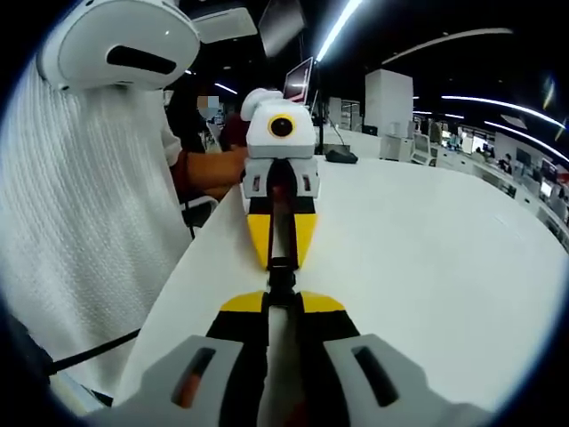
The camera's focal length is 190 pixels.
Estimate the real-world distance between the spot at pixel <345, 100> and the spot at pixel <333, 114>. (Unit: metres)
0.651 m
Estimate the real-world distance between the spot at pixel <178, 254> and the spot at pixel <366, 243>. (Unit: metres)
0.233 m
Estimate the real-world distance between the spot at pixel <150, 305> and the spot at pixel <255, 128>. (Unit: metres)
0.215 m
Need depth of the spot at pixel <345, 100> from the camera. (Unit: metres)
5.001 m
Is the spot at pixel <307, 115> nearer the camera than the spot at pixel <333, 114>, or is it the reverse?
the spot at pixel <307, 115>
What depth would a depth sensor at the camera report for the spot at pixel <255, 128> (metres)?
0.173 m
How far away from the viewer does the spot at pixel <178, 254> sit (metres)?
0.213 m
